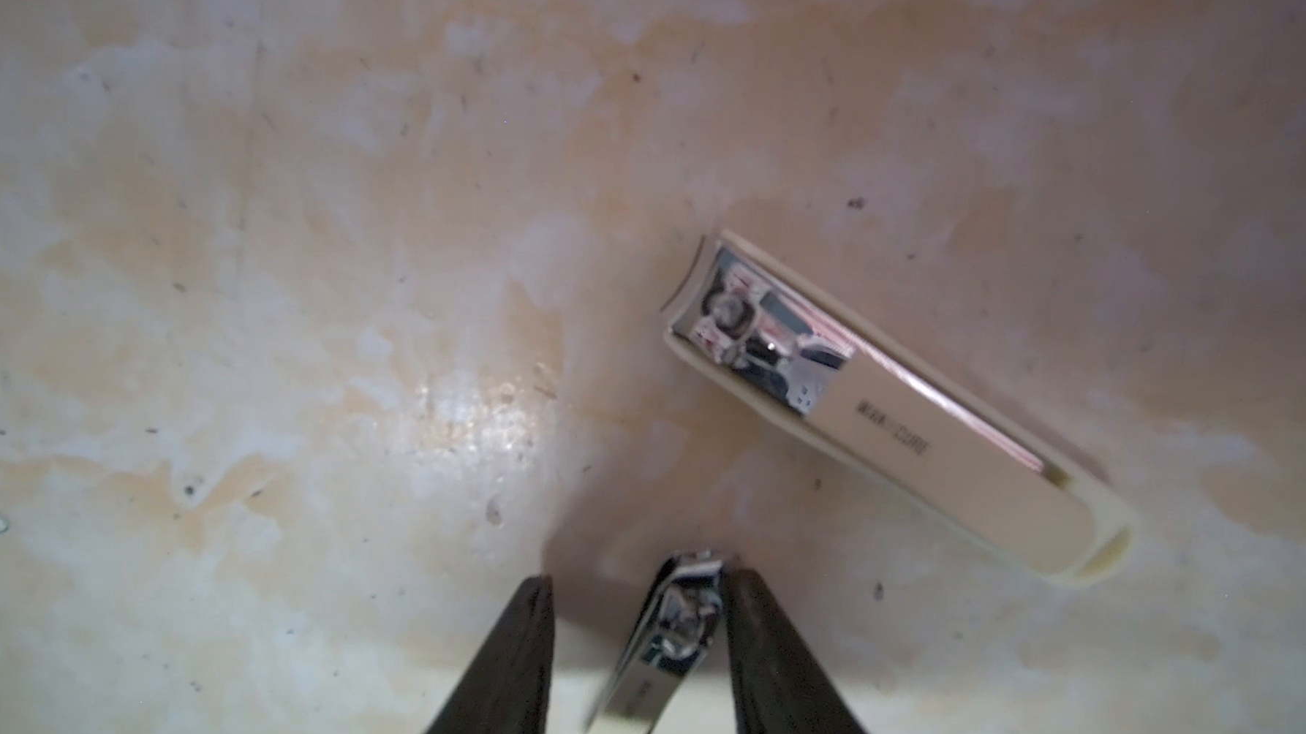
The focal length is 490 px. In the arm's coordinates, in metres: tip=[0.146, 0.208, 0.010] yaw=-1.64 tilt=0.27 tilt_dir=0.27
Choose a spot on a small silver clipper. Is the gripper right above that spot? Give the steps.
Small silver clipper: pixel (669, 641)
Where the gripper would land: (631, 611)
Error right in the picture: about 0.008 m
Error up in the picture: about -0.002 m
Picture right, in the arm's axes = (cos(yaw), sin(yaw)) = (cos(-1.64), sin(-1.64)) = (-0.069, -0.998)
Picture up, in the arm's axes = (-sin(yaw), cos(yaw)) = (0.998, -0.069)
Move = error right * picture right + error up * picture up = 0.008 * (-0.069, -0.998) + (-0.002) * (0.998, -0.069) = (-0.003, -0.008) m
Goal = tip + move = (0.146, 0.208) + (-0.003, -0.008) = (0.143, 0.200) m
Distance to move = sqrt((-0.003)^2 + (-0.008)^2) = 0.009 m
Lined up (within 0.02 m)? 0.009 < 0.02, so yes
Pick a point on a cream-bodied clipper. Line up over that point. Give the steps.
Cream-bodied clipper: pixel (907, 407)
Where the gripper would land: (631, 611)
Error right in the picture: about 0.042 m
Error up in the picture: about 0.045 m
Picture right, in the arm's axes = (cos(yaw), sin(yaw)) = (cos(-1.64), sin(-1.64)) = (-0.069, -0.998)
Picture up, in the arm's axes = (-sin(yaw), cos(yaw)) = (0.998, -0.069)
Move = error right * picture right + error up * picture up = 0.042 * (-0.069, -0.998) + 0.045 * (0.998, -0.069) = (0.042, -0.045) m
Goal = tip + move = (0.146, 0.208) + (0.042, -0.045) = (0.188, 0.163) m
Distance to move = sqrt(0.042^2 + (-0.045)^2) = 0.062 m
Already lined up (within 0.02 m)? 0.062 >= 0.02, so no
